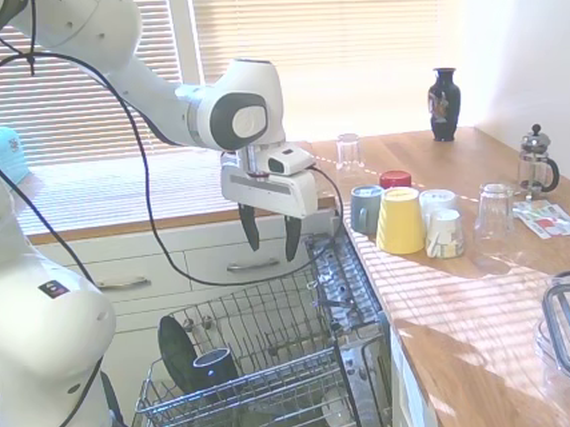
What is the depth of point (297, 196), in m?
0.855
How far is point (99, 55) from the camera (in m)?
0.582
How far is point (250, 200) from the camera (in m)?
0.930
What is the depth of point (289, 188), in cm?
86.9
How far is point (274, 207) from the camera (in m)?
0.901
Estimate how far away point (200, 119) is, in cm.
75.2
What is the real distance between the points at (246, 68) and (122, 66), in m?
0.217
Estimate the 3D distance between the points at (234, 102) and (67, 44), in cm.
23.6
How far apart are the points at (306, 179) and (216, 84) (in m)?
0.203
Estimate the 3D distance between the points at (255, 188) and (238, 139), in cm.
15.7
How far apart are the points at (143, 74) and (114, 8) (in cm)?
19.2
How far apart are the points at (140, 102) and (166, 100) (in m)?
0.040
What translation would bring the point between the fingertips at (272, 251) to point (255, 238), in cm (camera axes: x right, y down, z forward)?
-3.5, -2.4, 1.2
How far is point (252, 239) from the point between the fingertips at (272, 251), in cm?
4.5
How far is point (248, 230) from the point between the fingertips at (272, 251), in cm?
6.0
